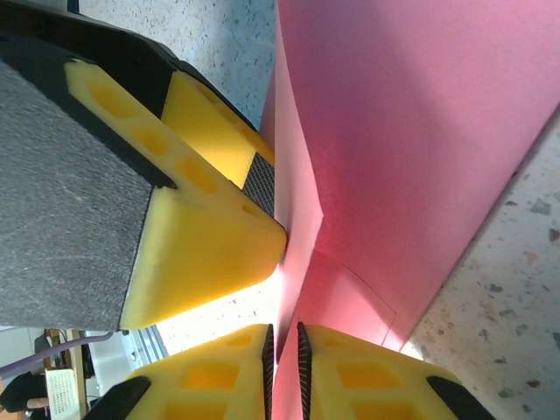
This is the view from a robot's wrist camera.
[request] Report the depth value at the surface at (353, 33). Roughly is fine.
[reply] ~99 millimeters
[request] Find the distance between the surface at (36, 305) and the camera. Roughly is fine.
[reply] ~70 millimeters
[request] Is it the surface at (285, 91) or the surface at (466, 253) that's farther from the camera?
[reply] The surface at (285, 91)
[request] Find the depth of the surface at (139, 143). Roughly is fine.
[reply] ~65 millimeters
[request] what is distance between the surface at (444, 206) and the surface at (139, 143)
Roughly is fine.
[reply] ~70 millimeters
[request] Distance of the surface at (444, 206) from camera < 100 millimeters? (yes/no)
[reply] Yes
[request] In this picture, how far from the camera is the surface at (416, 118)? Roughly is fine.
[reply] ~86 millimeters
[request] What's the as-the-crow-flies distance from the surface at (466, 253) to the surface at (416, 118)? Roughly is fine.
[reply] ~35 millimeters
